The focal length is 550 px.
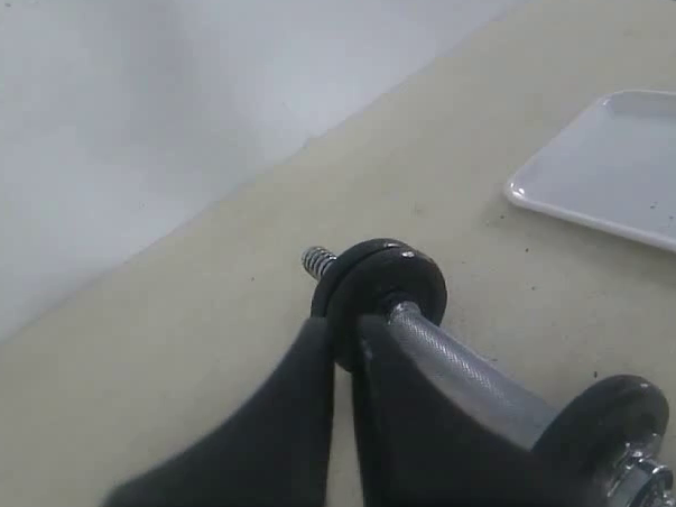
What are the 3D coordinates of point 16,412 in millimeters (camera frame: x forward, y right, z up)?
(472, -267, -131)

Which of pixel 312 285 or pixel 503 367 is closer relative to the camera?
pixel 503 367

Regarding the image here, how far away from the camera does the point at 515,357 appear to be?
1.185ft

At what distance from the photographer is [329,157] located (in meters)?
0.657

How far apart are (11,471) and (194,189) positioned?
1.030 feet

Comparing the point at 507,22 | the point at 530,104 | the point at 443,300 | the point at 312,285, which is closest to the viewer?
the point at 443,300

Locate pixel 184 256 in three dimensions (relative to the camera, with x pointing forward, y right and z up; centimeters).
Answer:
(58.2, -16.1, -0.3)

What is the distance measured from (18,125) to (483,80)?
0.519 metres

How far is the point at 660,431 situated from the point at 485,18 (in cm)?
70.5

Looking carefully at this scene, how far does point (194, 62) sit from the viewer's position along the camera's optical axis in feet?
1.868

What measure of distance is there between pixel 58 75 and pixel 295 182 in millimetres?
255

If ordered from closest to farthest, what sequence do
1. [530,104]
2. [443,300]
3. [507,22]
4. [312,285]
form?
[443,300]
[312,285]
[530,104]
[507,22]

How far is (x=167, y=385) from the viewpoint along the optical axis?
437 millimetres

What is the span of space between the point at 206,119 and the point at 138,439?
1.105 feet

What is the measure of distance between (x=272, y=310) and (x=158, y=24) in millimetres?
310

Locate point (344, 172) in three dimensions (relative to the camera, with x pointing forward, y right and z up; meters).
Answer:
(0.618, 0.008, 0.092)

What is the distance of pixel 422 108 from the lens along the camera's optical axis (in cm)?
69.1

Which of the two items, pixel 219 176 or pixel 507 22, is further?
pixel 507 22

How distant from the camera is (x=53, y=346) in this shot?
530 millimetres

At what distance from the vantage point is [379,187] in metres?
0.573

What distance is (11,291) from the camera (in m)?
0.544

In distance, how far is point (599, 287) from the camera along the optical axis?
15.01 inches

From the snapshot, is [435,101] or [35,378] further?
[435,101]
